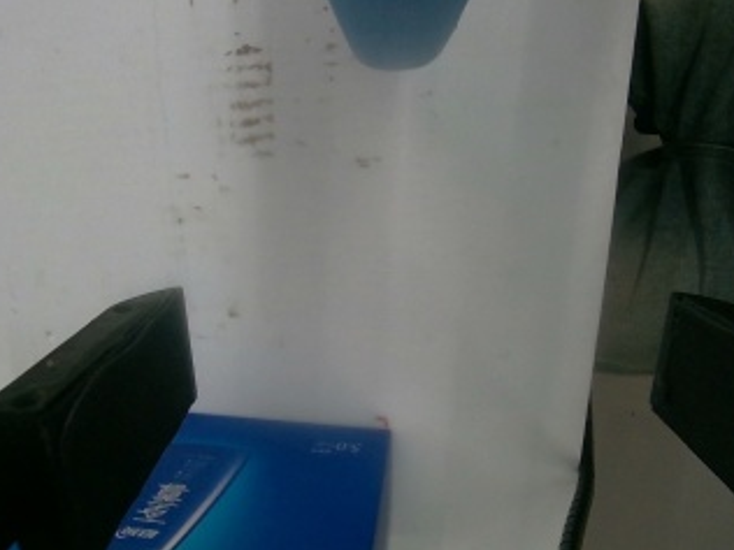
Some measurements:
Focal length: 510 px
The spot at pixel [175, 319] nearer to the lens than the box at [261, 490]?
Yes.
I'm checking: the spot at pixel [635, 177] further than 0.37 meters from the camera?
Yes.
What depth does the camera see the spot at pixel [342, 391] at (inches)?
14.8 inches.
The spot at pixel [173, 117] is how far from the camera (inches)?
13.5 inches.
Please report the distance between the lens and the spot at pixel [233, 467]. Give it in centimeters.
33.1 centimeters.
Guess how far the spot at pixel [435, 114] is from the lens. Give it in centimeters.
32.2 centimeters.
